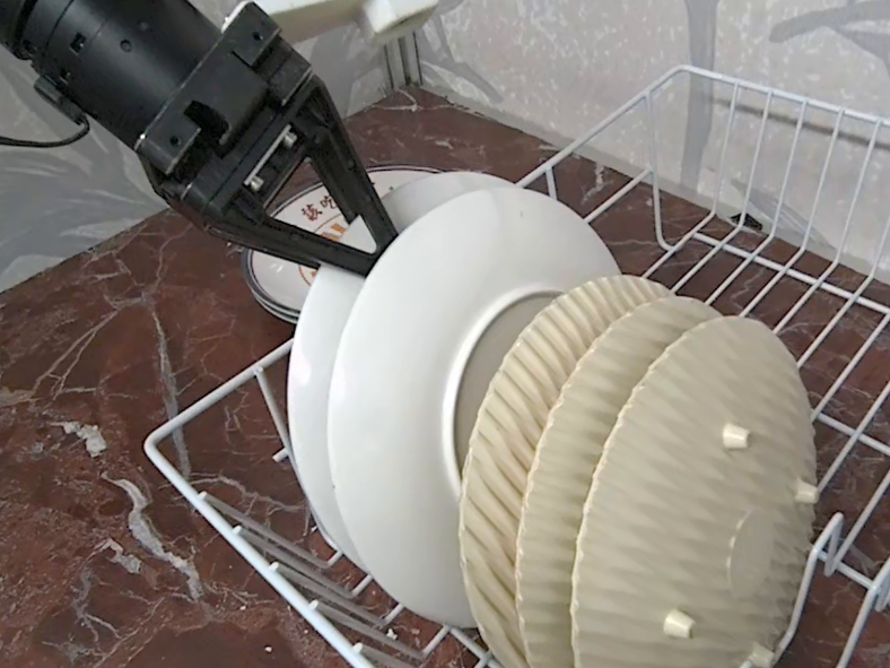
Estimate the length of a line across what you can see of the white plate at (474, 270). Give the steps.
Real span ≈ 17.7 cm
Edge pixels: (368, 571), (525, 190)
Span in the image = sqrt((525 - 368)^2 + (571 - 190)^2) = 412 px
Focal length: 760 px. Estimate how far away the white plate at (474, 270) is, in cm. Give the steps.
Depth = focal length * real span / span in the image = 760 * 17.7 / 412 = 32.7 cm
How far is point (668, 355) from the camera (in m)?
0.290
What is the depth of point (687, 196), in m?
0.701
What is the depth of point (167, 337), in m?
0.588
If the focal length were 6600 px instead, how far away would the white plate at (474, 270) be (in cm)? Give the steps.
Depth = focal length * real span / span in the image = 6600 * 17.7 / 412 = 283.5 cm
